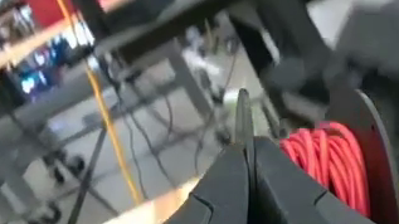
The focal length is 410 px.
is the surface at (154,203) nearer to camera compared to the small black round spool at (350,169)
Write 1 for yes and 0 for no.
0

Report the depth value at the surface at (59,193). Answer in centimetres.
about 267.7 cm

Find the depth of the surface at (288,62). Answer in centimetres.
about 44.3 cm

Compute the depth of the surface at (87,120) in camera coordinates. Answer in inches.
about 93.0 in

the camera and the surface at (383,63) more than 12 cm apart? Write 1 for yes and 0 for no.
1

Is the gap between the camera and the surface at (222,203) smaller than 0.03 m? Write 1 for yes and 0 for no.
0

